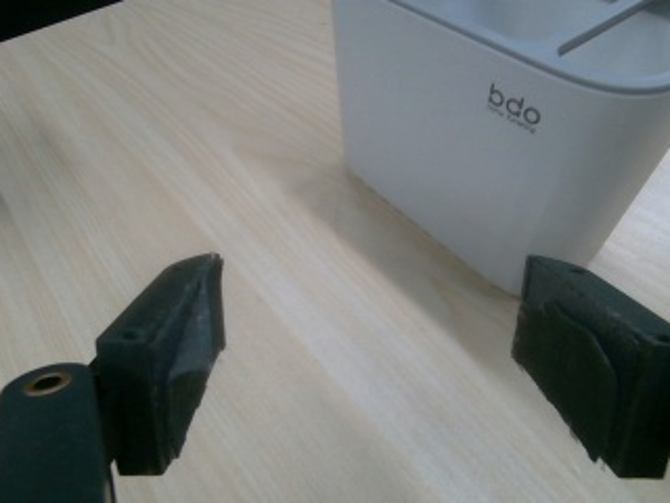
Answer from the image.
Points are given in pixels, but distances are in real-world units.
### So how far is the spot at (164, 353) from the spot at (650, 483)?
roughly 7.3 inches

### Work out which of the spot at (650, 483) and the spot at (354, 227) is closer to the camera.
the spot at (650, 483)

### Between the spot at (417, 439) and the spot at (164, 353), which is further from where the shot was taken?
the spot at (417, 439)

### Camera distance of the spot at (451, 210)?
roughly 8.2 inches

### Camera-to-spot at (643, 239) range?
roughly 9.2 inches

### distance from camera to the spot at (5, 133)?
roughly 12.4 inches

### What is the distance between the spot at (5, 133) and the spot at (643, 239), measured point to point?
roughly 16.0 inches

